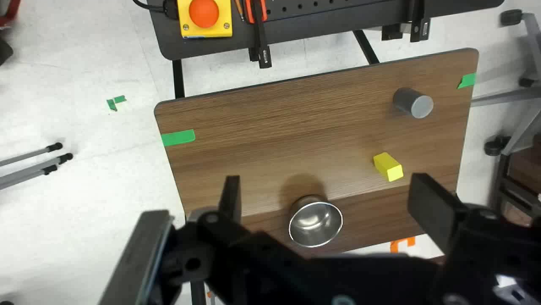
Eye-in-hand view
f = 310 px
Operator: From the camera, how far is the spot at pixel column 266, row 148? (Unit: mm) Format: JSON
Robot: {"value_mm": 618}
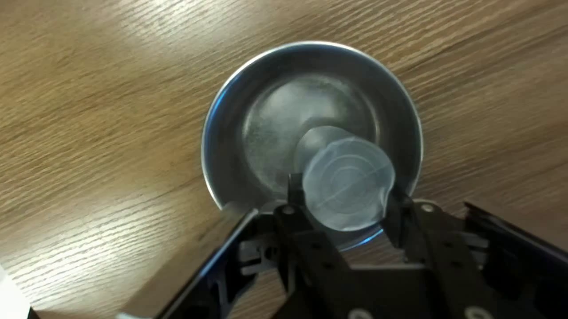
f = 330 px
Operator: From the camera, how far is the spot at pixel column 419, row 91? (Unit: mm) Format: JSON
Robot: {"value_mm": 211}
